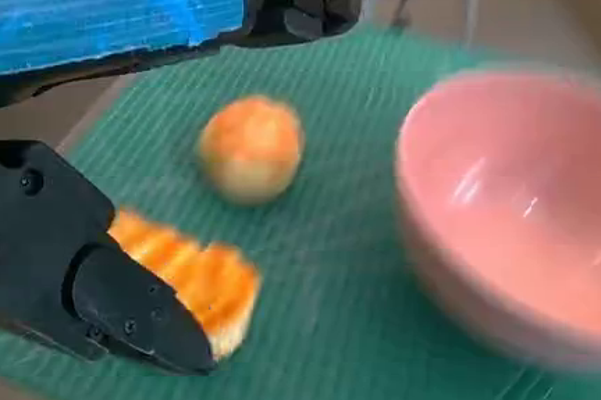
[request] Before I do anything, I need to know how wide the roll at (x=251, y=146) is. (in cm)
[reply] Measured across, the roll at (x=251, y=146) comes to 7.7 centimetres.
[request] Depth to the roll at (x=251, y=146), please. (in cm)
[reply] The roll at (x=251, y=146) sits 37.3 centimetres from the camera.
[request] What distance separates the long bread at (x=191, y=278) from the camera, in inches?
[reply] Relative to the camera, the long bread at (x=191, y=278) sits at a depth of 11.9 inches.
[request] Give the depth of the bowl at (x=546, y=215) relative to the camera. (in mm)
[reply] The distance between the lens and the bowl at (x=546, y=215) is 386 millimetres.
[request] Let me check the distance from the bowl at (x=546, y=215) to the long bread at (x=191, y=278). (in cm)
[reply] The Euclidean distance from the bowl at (x=546, y=215) to the long bread at (x=191, y=278) measures 25.8 centimetres.
